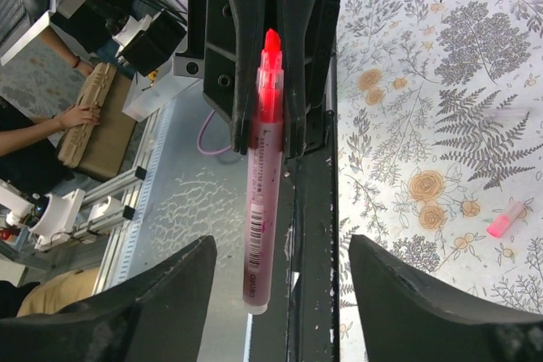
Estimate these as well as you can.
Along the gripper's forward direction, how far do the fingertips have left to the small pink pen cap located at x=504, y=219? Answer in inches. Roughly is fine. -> 5 inches
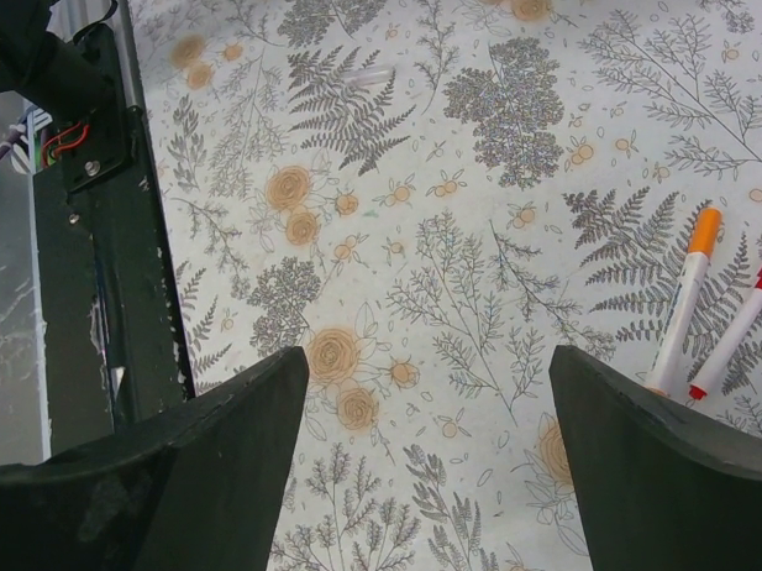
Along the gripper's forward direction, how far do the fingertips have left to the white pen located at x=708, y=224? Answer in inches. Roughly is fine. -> 6 inches
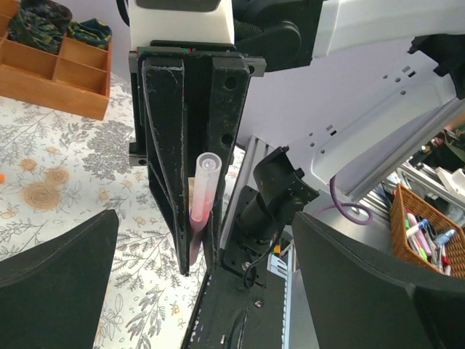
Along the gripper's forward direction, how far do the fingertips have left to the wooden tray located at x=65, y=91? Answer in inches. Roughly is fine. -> 13 inches
